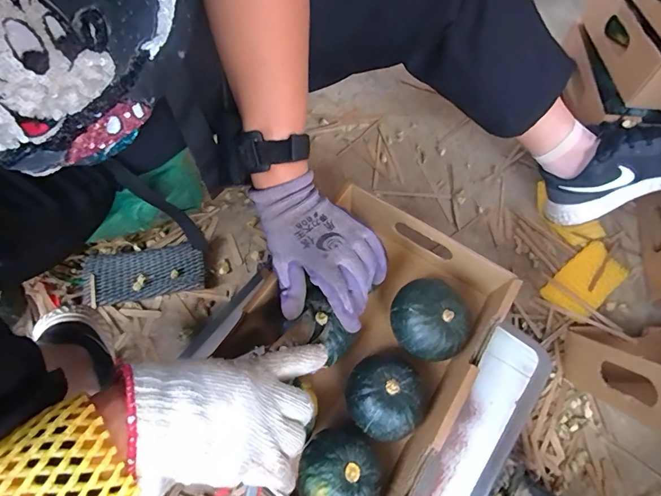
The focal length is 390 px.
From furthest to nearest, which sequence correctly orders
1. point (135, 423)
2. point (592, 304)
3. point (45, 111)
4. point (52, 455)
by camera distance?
point (592, 304) → point (135, 423) → point (52, 455) → point (45, 111)

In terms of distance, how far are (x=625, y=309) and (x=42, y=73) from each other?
2.245ft

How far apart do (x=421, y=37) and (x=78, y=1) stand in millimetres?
311

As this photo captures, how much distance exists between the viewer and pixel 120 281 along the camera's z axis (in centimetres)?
54.6

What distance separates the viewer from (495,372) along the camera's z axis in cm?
42.9

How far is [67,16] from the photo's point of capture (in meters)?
0.157

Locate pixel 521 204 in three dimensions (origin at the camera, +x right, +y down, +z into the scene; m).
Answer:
(0.309, -0.071, 0.631)

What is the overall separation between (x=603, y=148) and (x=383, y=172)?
30.7 cm

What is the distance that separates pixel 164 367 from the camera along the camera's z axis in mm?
271

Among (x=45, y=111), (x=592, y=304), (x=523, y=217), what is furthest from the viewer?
(x=523, y=217)

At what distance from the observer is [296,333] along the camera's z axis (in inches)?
14.54

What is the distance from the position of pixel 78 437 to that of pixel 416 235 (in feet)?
1.186

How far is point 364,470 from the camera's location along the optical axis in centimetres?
33.7

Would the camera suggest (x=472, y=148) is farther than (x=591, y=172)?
Yes

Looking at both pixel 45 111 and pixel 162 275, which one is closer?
pixel 45 111

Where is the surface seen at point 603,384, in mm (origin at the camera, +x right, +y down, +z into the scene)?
(306, 153, 437)

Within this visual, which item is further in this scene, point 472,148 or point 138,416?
point 472,148

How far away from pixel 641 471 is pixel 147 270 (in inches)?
26.79

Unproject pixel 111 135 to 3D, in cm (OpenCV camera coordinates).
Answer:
(-12.8, -6.6, 22.7)

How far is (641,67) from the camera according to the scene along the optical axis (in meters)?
0.503

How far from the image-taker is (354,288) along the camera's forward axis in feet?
1.223

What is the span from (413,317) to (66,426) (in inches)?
11.49

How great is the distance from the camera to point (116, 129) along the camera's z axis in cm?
22.7
